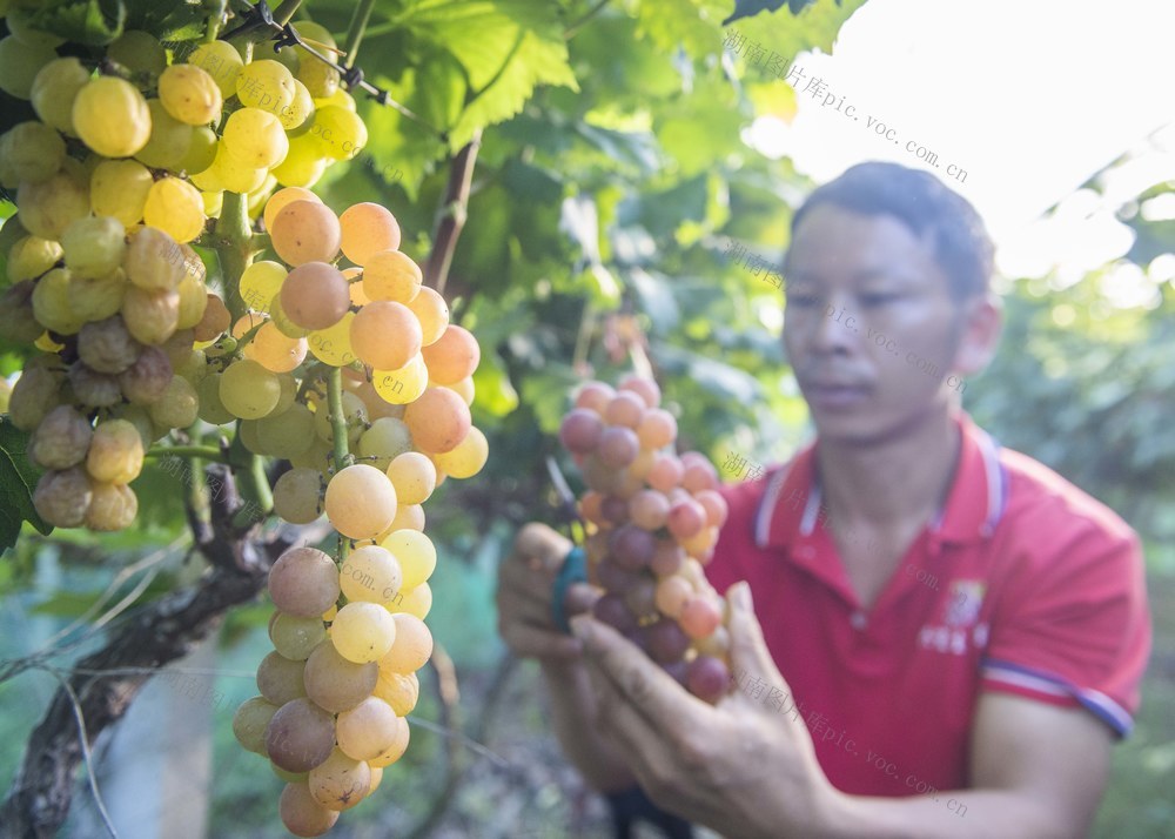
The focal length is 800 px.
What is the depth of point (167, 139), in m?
0.341
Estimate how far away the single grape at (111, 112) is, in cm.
30.7
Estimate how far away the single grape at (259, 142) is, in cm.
35.5
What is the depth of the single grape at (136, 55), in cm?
35.5
